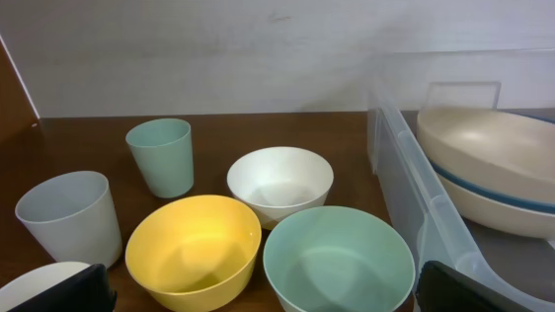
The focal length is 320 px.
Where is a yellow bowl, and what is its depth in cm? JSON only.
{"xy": [192, 250], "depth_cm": 31.0}
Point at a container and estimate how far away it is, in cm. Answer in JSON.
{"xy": [525, 82], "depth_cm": 41.9}
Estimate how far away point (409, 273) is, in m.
0.242
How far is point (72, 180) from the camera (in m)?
0.317
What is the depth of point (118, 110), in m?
0.654
